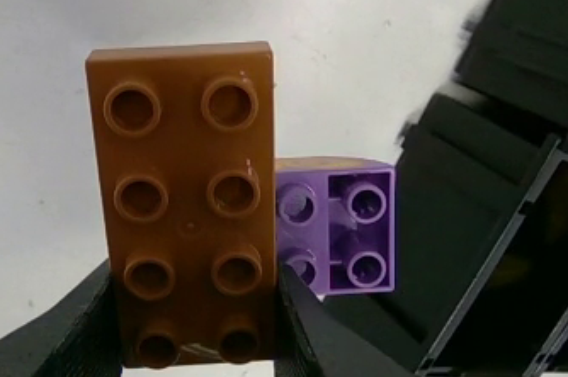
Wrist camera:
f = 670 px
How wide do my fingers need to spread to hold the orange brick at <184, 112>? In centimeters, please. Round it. 3 cm
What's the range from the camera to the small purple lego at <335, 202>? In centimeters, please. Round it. 16 cm
